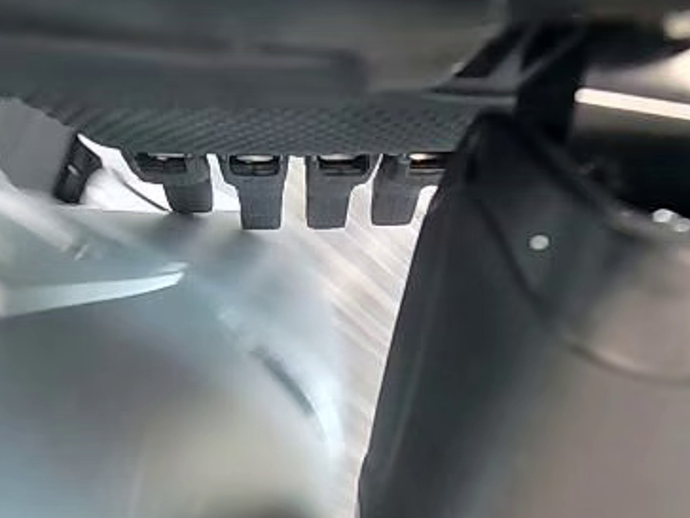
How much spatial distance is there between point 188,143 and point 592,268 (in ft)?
0.20

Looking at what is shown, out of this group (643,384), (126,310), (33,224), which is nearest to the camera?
(643,384)

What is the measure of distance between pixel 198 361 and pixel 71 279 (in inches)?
1.06

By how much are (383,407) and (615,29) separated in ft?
0.16

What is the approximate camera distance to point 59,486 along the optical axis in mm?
57

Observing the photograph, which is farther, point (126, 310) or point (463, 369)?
point (126, 310)

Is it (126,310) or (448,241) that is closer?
(448,241)

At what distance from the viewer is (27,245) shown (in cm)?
9.8

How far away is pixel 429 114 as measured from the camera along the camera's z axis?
2.71 inches

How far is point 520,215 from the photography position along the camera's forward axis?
5.3 centimetres

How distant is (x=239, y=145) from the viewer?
85mm

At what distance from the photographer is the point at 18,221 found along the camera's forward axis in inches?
4.37

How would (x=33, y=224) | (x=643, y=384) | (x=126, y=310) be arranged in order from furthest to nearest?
(x=33, y=224) → (x=126, y=310) → (x=643, y=384)

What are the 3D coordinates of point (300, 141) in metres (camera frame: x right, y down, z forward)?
(-0.007, -0.017, 0.083)

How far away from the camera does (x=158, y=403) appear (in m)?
0.07

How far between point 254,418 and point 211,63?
0.05 m

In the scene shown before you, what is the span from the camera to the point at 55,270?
0.304 ft

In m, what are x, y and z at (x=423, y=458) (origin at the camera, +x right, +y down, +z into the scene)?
(0.009, 0.022, 0.064)

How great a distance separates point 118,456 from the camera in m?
0.06

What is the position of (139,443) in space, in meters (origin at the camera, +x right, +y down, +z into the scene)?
(-0.025, 0.022, 0.066)

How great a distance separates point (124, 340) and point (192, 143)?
3.1cm
